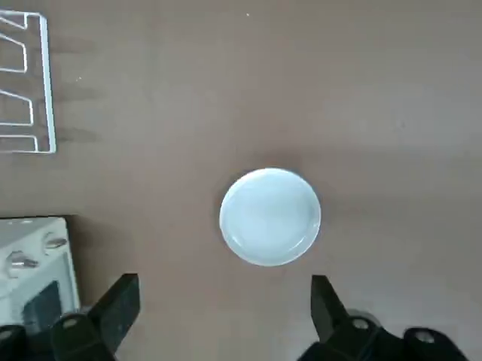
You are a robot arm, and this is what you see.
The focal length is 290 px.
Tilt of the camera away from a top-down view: 10 deg
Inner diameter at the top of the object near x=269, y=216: 169 mm
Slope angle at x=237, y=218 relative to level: 3 deg
